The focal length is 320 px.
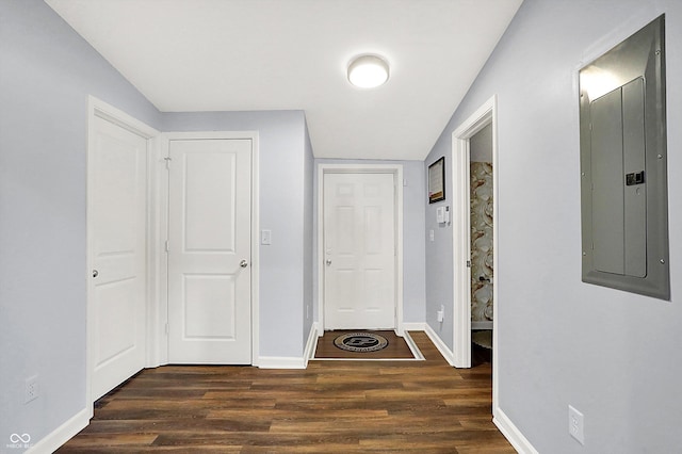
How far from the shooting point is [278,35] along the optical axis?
6.50ft

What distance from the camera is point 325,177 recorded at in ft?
12.7

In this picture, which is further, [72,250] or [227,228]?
[227,228]

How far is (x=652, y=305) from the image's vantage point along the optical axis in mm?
1031

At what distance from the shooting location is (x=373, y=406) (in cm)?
215

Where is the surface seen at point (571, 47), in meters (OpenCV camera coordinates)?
(1.01, -0.79, 1.40)

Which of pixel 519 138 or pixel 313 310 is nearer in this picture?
pixel 519 138

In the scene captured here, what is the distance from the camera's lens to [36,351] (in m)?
1.64

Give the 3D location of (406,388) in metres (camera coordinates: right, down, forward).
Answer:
(0.49, 1.22, 2.41)

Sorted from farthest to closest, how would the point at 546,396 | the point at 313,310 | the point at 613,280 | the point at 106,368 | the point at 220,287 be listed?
the point at 313,310 → the point at 220,287 → the point at 106,368 → the point at 546,396 → the point at 613,280

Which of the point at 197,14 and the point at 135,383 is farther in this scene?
the point at 135,383

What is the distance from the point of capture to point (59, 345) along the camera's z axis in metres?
1.78

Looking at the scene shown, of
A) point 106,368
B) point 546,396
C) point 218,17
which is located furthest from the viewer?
point 106,368

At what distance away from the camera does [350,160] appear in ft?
12.5

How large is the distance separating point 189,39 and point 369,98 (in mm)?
1361

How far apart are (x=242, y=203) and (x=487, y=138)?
256cm

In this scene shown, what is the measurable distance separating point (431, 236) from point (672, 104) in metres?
2.64

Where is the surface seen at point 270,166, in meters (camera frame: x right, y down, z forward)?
(-0.62, -0.52, 2.78)

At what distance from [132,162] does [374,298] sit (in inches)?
111

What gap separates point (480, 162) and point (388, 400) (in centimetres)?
307

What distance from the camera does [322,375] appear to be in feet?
8.59

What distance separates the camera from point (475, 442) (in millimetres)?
1793

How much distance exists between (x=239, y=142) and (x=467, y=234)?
2147 millimetres
